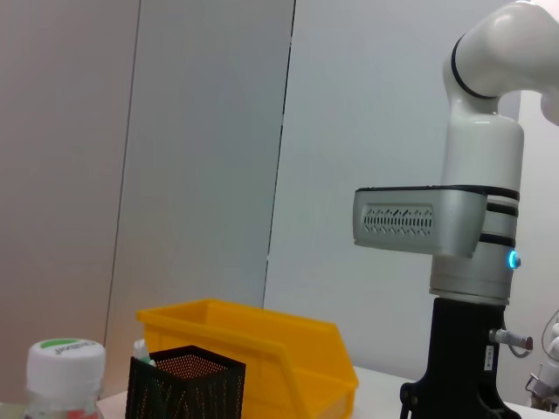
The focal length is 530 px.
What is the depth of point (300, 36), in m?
0.99
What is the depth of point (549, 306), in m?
2.25
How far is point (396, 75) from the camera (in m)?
0.92
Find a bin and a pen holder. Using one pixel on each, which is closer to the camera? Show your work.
Bin: pixel (263, 350), depth ≈ 51.2 cm
Pen holder: pixel (185, 384), depth ≈ 41.3 cm
Depths: 41.3 < 51.2
Closer to the camera: pen holder
